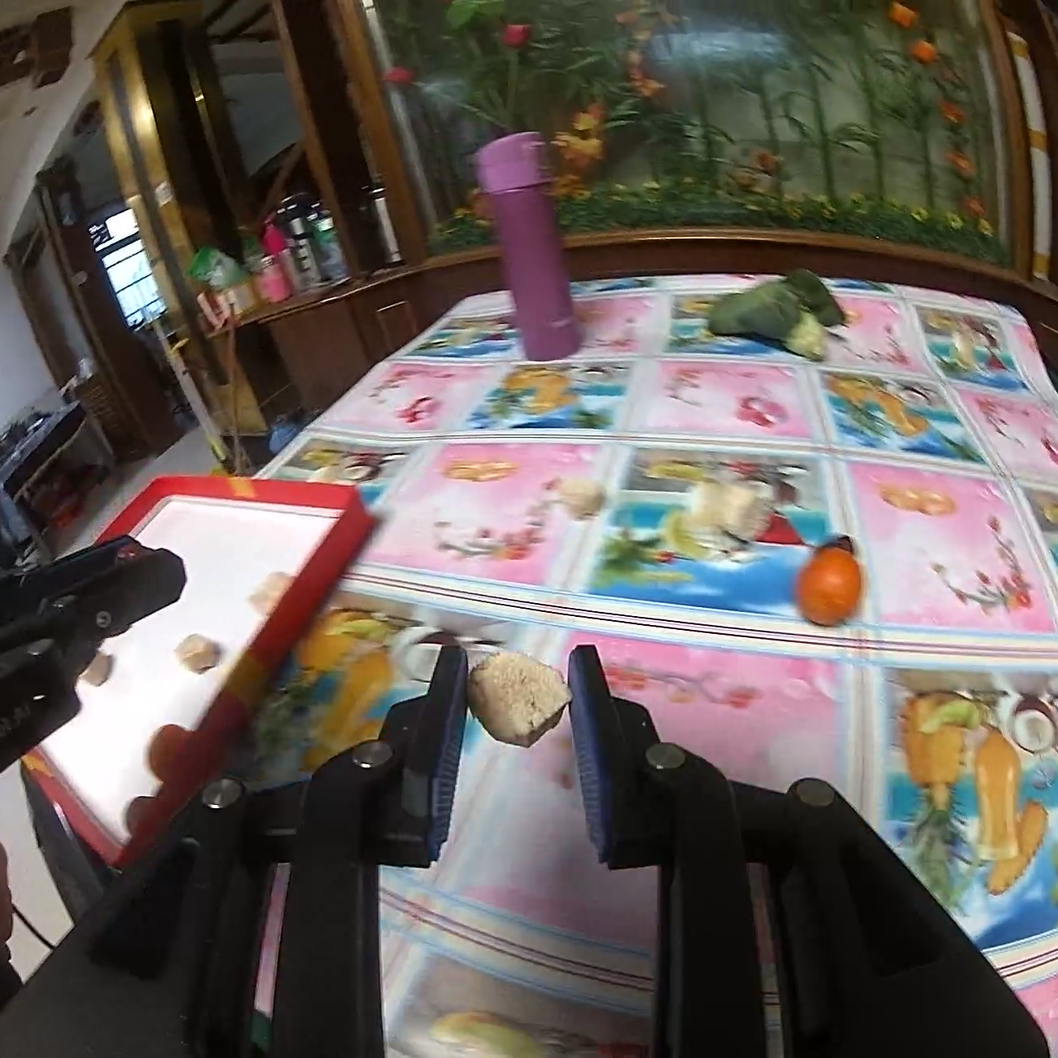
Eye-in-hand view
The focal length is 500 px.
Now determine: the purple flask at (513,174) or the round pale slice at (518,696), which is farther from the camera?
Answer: The purple flask.
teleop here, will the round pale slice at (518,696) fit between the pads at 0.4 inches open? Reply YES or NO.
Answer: NO.
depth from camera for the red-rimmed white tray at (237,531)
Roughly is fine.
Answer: 13 inches.
